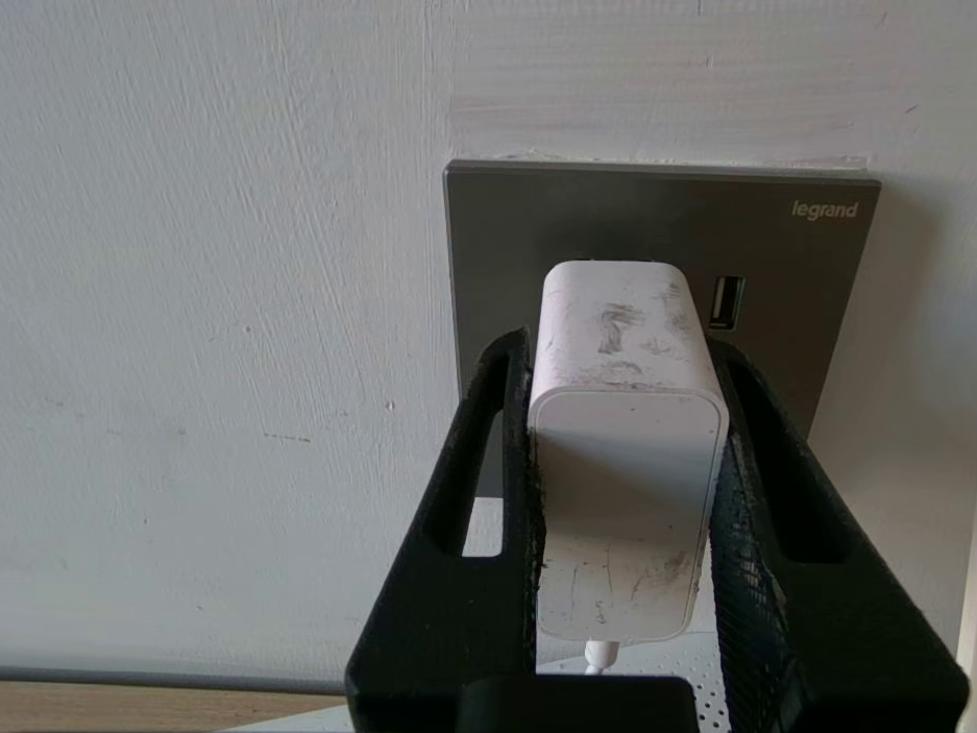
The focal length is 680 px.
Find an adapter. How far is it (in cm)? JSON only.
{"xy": [626, 437], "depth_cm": 10.1}
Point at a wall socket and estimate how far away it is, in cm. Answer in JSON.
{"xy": [784, 271], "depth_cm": 14.6}
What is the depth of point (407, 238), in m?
0.155
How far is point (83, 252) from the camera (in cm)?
16.1
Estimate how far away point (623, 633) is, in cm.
12.5
